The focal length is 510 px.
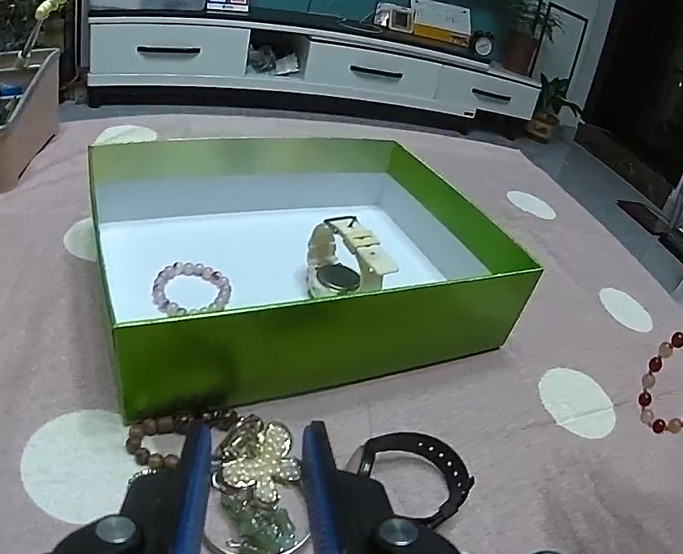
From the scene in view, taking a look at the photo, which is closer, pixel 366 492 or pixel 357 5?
pixel 366 492

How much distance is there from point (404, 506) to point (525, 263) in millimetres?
186

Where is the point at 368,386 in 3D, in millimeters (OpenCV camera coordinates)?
(18, 67, 309)

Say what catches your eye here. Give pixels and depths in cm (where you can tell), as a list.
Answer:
- black watch (419,473): 26.4 cm
- wooden bead bracelet (164,444)
- cream watch (349,259)
- green box (320,337): 26.3 cm
- pale bead bracelet (191,290)
- gold flower charm (260,473): 11.0 cm

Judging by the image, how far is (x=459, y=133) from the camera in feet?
7.51

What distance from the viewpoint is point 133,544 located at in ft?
0.22

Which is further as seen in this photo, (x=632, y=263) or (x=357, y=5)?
(x=357, y=5)

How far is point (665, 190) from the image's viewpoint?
7.537 ft

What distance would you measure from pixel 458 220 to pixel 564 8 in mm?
2654

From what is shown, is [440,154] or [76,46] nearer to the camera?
[440,154]

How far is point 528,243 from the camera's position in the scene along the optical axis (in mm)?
525

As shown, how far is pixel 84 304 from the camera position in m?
0.30

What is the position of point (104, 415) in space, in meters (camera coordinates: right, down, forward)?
(-0.125, 0.075, 0.242)

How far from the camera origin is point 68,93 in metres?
1.70

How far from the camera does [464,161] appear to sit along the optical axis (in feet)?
2.22

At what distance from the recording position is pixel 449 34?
2204mm

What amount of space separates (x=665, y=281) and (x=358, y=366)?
5.966 ft

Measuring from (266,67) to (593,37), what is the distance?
6.467 feet
